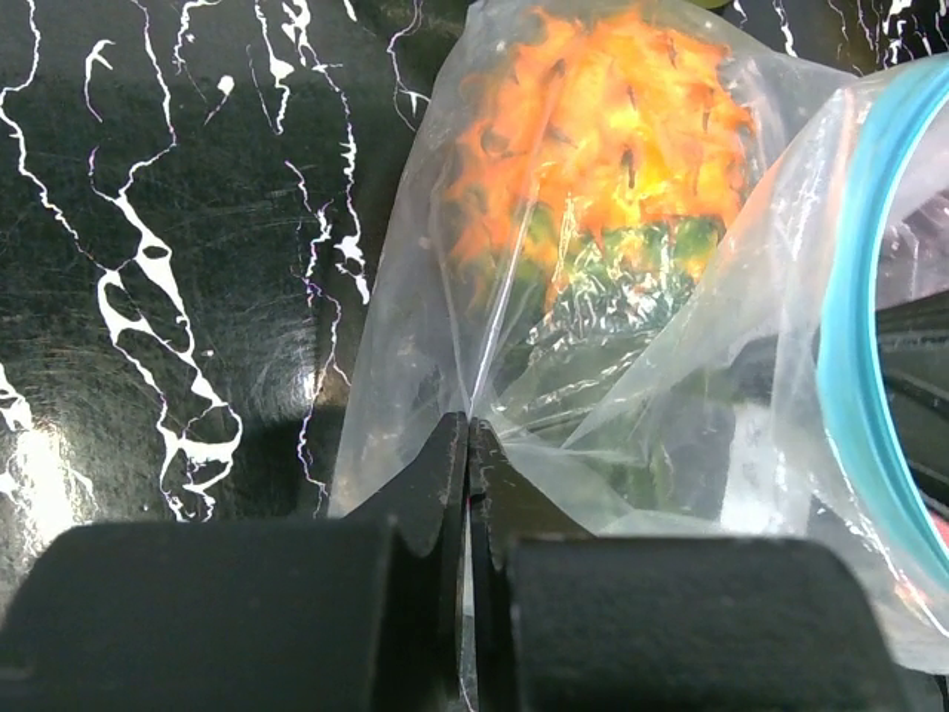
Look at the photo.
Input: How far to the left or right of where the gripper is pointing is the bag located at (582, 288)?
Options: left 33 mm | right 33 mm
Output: right 33 mm
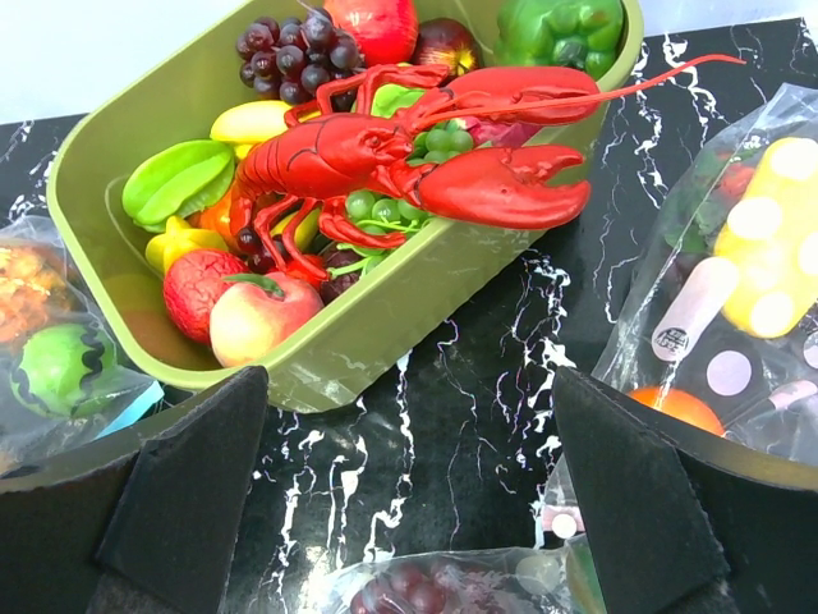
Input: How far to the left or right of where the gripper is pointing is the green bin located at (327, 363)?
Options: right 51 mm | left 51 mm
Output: left 51 mm
